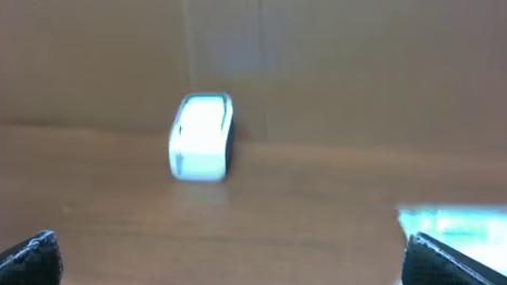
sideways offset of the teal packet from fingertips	24.2 cm right.
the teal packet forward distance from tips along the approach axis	19.4 cm.
